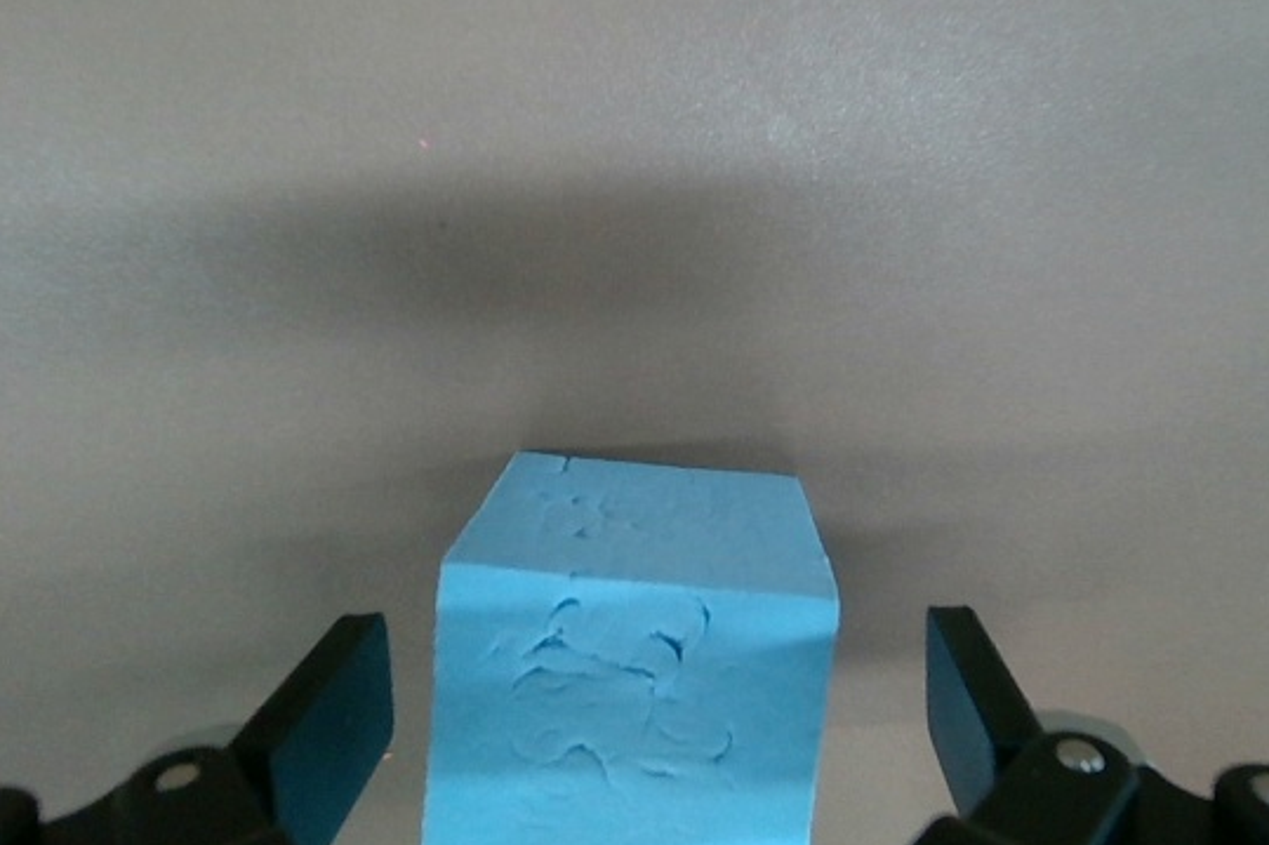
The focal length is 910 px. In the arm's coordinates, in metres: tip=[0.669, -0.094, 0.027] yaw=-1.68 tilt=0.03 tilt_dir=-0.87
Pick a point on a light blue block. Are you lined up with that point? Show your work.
Light blue block: at (636, 615)
Where the gripper would land: (659, 627)
Gap right in the picture ~ -0.003 m
Gap up in the picture ~ 0.014 m
Picture right, in the arm's axes = (cos(yaw), sin(yaw)) = (cos(-1.68), sin(-1.68)) = (-0.109, -0.994)
Picture up, in the arm's axes = (-sin(yaw), cos(yaw)) = (0.994, -0.109)
Move = gap right * picture right + gap up * picture up = -0.003 * (-0.109, -0.994) + 0.014 * (0.994, -0.109) = (0.014, 0.001) m
Goal = tip + move = (0.669, -0.094) + (0.014, 0.001) = (0.683, -0.093) m
Distance to move = sqrt(0.014**2 + 0.001**2) = 0.014 m
Lined up (within 0.02 m)? 0.014 < 0.02, so yes
